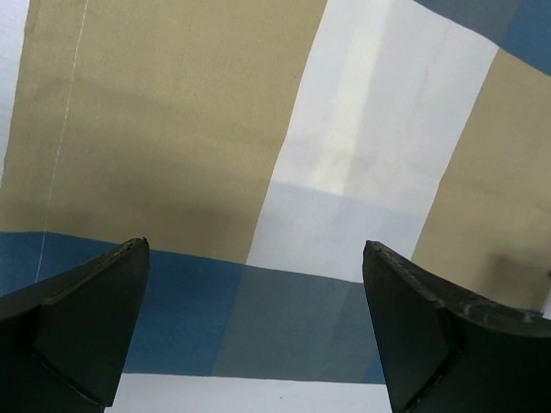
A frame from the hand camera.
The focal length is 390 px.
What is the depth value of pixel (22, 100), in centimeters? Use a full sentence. The camera is separated from pixel (22, 100) by 20 cm.
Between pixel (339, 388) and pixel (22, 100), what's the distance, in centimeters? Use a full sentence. The straight-line distance between pixel (339, 388) and pixel (22, 100) is 32 cm.
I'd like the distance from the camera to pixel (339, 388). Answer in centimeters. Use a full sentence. In camera coordinates, pixel (339, 388) has a depth of 34 cm.
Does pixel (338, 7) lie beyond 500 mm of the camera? No
